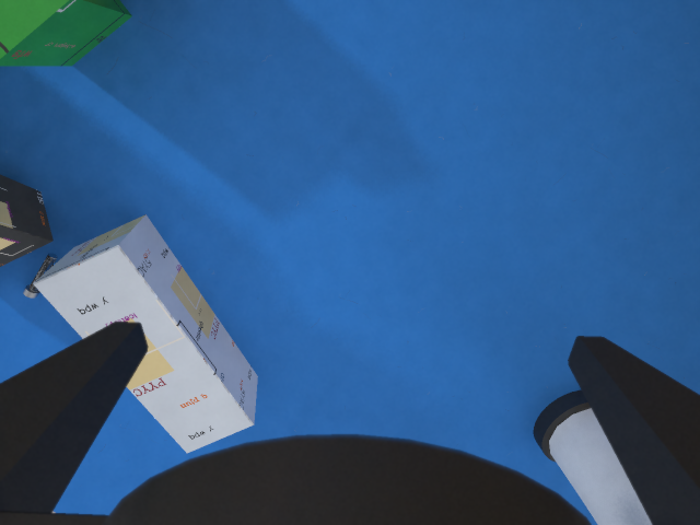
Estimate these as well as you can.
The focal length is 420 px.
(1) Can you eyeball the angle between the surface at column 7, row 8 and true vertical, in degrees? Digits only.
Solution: 90
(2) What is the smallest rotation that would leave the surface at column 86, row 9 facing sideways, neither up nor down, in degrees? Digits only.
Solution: 0
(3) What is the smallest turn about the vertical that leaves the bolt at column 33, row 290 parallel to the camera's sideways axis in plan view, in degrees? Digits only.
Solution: 51
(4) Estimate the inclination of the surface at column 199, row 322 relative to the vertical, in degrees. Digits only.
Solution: 0
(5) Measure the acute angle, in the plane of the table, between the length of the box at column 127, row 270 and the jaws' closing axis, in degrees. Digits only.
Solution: 67
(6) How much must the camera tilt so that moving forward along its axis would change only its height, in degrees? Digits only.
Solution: 27
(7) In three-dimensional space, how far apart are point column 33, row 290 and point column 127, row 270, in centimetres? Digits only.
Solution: 11
